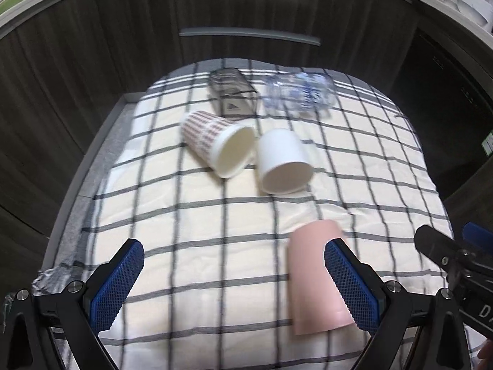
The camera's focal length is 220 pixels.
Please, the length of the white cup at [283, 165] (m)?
It comes to about 0.084 m.
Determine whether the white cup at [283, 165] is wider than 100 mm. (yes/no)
no
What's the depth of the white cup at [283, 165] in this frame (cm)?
Roughly 23.5 cm from the viewpoint.
